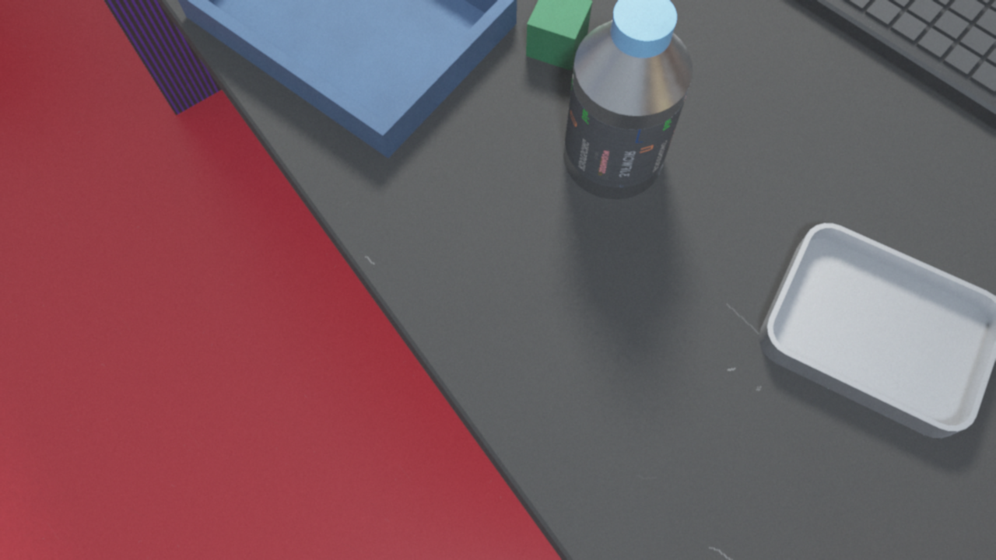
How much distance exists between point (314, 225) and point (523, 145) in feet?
3.385

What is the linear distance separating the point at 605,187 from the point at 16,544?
1.213m

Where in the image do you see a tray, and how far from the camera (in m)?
(883, 330), 0.479 m

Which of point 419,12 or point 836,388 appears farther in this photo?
point 419,12

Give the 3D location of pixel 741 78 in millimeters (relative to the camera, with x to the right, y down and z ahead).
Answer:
(156, -129, 549)

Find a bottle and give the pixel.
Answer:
(626, 99)

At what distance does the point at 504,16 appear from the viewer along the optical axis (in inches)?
21.45

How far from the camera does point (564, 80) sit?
0.549 meters

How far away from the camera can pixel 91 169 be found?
1551 mm

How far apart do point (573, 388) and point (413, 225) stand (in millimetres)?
136

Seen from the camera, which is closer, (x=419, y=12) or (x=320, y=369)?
(x=419, y=12)

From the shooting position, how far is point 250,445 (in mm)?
1356

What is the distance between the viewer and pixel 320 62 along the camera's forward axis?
1.810ft

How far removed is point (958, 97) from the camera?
534 millimetres

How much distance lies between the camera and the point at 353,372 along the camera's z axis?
55.19 inches

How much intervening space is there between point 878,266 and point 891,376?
0.217 feet

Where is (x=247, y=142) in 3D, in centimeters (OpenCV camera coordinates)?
(-46.0, -25.2, 157.2)

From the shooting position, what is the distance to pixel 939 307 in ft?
1.589

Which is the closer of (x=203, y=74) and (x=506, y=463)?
(x=506, y=463)
